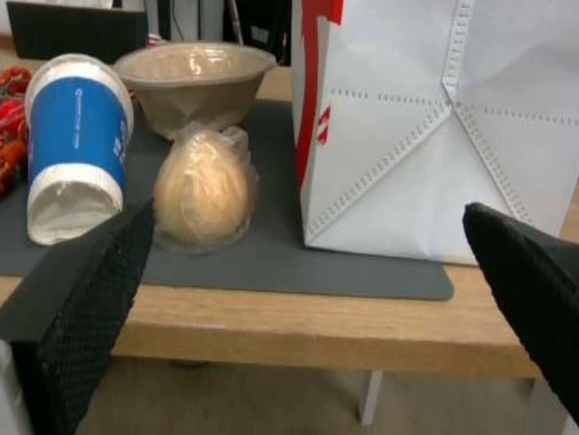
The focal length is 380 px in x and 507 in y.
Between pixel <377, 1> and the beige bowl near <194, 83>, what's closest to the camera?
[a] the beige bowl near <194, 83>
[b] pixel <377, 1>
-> b
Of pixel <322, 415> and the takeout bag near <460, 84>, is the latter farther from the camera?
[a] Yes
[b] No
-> b
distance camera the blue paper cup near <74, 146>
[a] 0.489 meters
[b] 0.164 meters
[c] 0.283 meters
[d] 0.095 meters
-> c
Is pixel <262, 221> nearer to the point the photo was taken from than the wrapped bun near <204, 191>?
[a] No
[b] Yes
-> a
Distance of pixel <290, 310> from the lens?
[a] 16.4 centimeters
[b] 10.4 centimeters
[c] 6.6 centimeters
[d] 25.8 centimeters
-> d
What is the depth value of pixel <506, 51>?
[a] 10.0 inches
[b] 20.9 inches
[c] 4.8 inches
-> a
